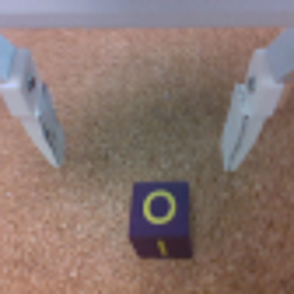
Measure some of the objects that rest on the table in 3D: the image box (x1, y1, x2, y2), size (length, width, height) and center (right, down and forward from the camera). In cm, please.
- purple cube: [130, 182, 192, 259]; [3.7, 3.6, 3.6]; [1.1, 4.7, 23.0] cm

